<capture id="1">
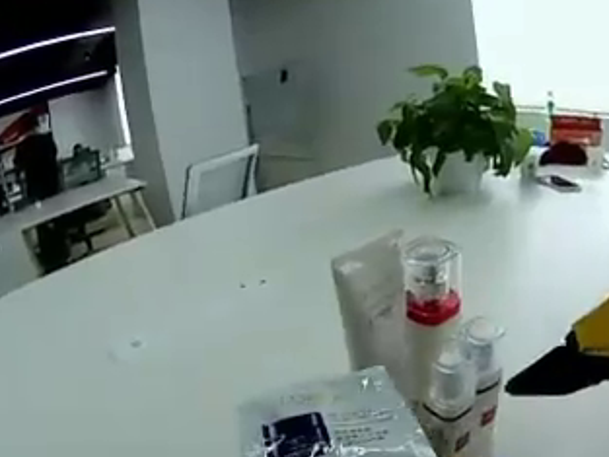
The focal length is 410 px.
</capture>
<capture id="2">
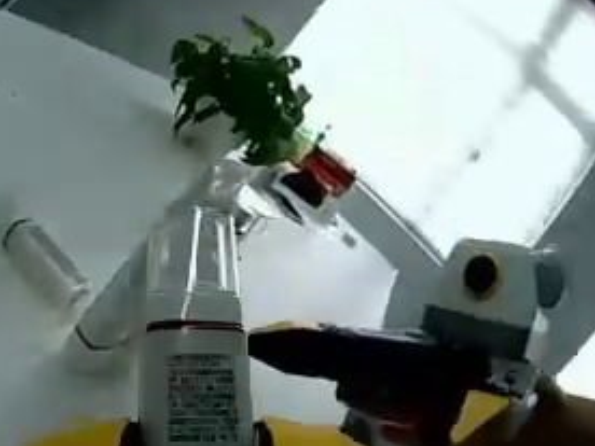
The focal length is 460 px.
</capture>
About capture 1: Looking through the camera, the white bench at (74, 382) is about 47 cm away.
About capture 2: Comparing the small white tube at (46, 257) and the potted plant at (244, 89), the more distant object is the potted plant.
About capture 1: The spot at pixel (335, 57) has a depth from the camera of 304 cm.
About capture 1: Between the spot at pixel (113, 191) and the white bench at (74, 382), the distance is 221 cm.
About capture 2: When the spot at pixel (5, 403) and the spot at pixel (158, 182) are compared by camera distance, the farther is the spot at pixel (158, 182).
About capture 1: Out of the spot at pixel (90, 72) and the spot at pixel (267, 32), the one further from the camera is the spot at pixel (90, 72).
